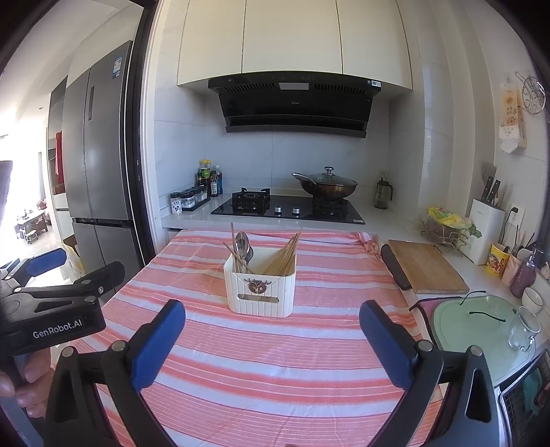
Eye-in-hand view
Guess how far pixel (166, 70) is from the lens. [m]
~0.736 meters
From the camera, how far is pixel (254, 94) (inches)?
~39.4 inches
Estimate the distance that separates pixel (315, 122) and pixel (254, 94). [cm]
~39.6 centimeters
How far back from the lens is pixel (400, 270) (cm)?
~56.3 centimeters
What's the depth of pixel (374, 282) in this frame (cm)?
~60.4 centimeters
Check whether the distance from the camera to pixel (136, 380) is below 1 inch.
no
